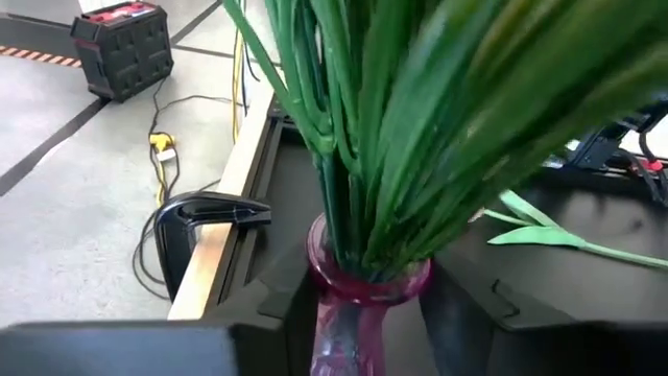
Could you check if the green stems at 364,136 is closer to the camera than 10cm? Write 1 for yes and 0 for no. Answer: 1
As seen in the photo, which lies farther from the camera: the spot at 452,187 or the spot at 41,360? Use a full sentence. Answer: Of the pair the spot at 452,187 and the spot at 41,360, the one farther out is the spot at 452,187.
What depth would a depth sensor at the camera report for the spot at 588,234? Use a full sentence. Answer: The estimated depth of the spot at 588,234 from the camera is 33.4cm.
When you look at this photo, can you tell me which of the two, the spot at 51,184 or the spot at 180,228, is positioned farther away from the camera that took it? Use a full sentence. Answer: Looking at the spot at 51,184 and the spot at 180,228, the one further back is the spot at 51,184.
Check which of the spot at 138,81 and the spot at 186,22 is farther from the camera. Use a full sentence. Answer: Ranking the spot at 138,81 and the spot at 186,22 by depth, the farther comes out as the spot at 186,22.
